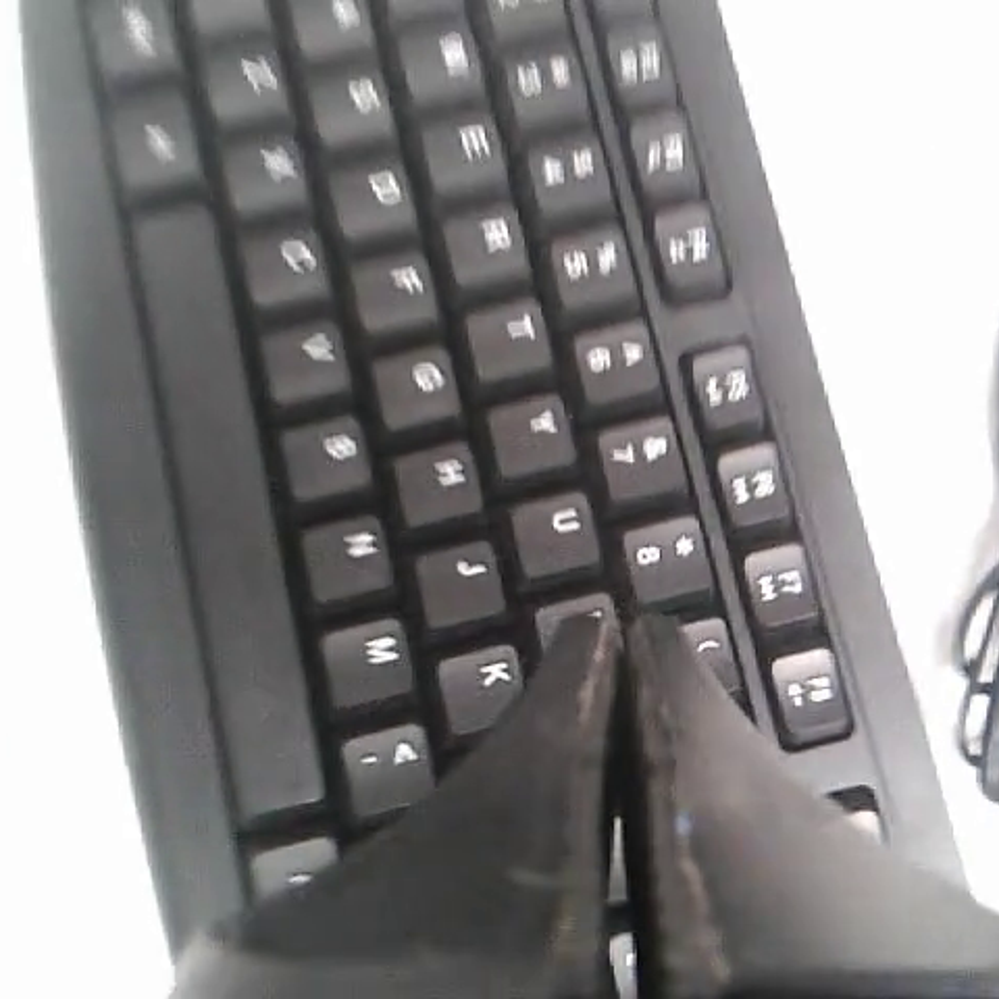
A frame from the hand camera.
Input: How much jaw opening does the space bar @ (261, 692) require in inches? Tell me briefly.
Output: Roughly 0.6 in.
Input: What is the distance between the camera and the space bar @ (261, 692) in inches? Tell me briefly.
Output: 7.2 in from the camera.
Input: camera to the keyboard @ (436, 348) distance pls
(Unit: inches) Tell me briefly.
Output: The depth is 7.6 in.
